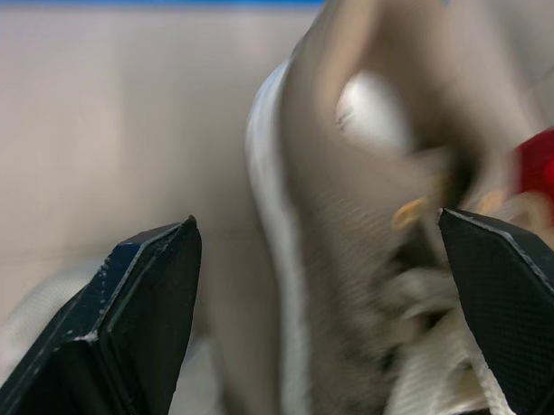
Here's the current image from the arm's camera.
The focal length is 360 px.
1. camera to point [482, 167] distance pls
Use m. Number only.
0.105
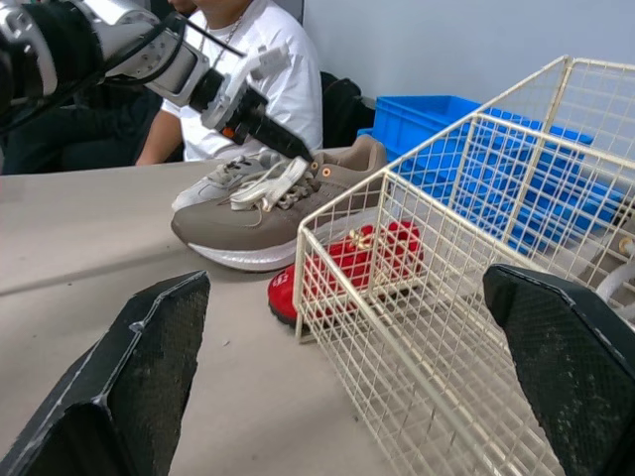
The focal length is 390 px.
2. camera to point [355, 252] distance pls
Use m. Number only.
0.315
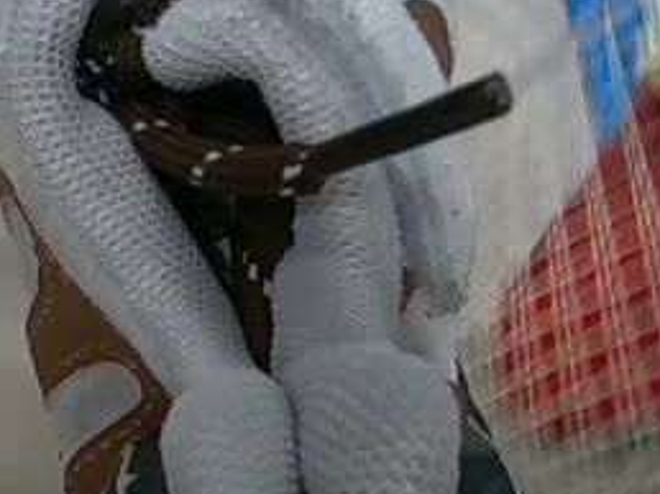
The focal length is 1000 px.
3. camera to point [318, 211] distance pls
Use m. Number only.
0.081
